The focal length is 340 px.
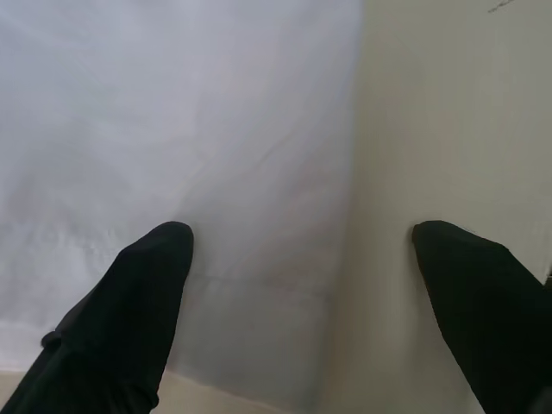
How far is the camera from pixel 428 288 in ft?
0.288

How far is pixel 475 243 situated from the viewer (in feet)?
0.259

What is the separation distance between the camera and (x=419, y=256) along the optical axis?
9.8 centimetres

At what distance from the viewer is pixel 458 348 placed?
0.262 ft
